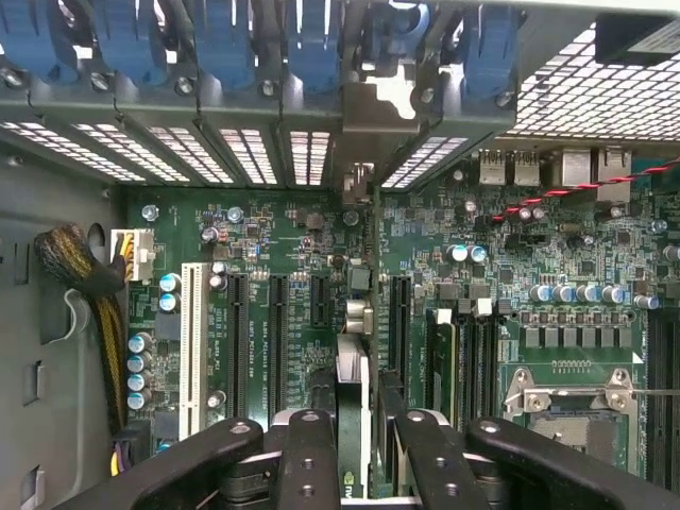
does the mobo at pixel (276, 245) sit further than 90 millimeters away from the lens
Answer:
yep
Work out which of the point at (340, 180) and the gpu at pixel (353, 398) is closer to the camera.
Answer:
the gpu at pixel (353, 398)
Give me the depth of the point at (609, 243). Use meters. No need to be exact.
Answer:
0.23 meters
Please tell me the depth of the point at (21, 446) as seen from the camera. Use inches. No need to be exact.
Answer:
6 inches
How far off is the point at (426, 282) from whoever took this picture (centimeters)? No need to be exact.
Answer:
22 centimeters
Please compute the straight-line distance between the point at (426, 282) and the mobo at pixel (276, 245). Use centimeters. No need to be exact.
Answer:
8 centimeters
